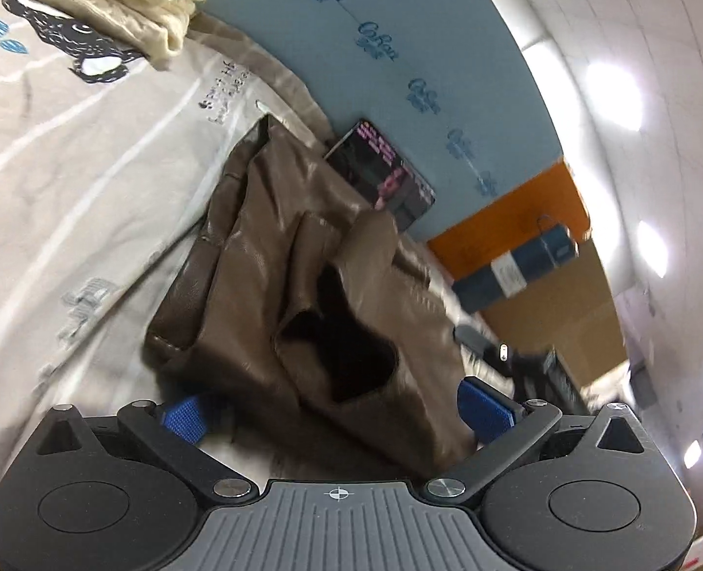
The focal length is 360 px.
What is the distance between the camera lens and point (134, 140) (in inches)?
6.39

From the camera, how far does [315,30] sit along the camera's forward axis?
28.5cm

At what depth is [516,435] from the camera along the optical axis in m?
0.078

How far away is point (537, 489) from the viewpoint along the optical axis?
5.5cm

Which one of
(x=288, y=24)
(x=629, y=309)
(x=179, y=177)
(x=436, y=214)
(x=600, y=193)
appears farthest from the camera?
(x=629, y=309)

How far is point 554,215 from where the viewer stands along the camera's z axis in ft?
1.708

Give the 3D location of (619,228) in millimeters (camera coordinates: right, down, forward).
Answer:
(3710, -802, 4005)

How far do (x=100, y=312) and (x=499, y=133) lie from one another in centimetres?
44.3

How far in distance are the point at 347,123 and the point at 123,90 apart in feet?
0.820

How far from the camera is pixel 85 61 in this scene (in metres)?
0.144

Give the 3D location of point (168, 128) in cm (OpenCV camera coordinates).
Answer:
(-11.2, -9.8, 19.0)

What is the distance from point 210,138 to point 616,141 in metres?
4.056

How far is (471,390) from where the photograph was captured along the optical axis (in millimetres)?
125

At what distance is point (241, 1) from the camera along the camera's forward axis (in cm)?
24.9

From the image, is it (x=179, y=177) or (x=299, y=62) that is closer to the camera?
(x=179, y=177)

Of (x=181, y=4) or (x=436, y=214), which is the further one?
(x=436, y=214)

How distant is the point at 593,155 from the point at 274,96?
4.603 m

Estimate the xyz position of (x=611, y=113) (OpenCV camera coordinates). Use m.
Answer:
(2.514, -1.660, 2.556)

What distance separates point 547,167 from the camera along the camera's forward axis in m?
0.438

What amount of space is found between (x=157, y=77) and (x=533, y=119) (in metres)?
0.408

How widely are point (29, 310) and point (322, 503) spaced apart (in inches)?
4.36

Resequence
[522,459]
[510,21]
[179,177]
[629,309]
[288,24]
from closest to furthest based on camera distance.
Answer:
[522,459] < [179,177] < [288,24] < [510,21] < [629,309]

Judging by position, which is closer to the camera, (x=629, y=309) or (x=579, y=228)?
(x=579, y=228)
